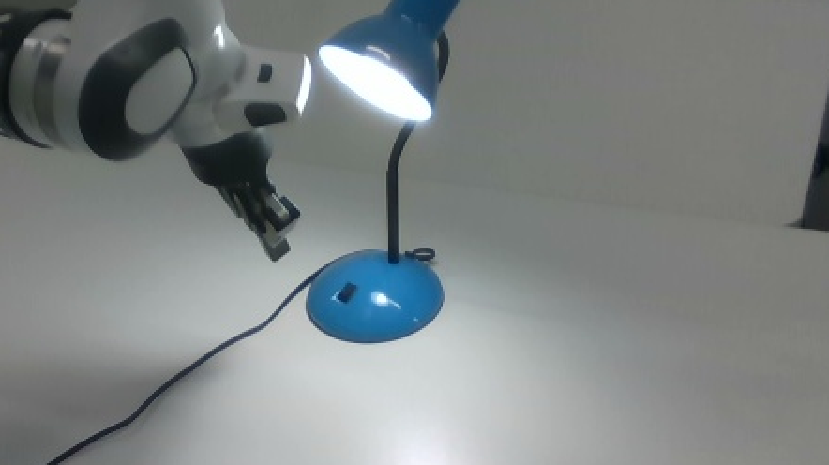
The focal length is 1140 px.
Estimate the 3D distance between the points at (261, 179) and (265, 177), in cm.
0.4
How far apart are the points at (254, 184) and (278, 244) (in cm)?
10.1
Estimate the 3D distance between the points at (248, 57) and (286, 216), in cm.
14.2
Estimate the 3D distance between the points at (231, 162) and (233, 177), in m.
0.016
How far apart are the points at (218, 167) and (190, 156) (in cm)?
2.6
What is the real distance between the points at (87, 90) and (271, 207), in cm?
23.7
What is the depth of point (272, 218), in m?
0.965
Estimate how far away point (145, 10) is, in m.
0.806
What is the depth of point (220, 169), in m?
0.941
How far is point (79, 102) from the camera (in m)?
0.781
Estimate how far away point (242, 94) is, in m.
0.884
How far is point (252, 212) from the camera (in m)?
1.012
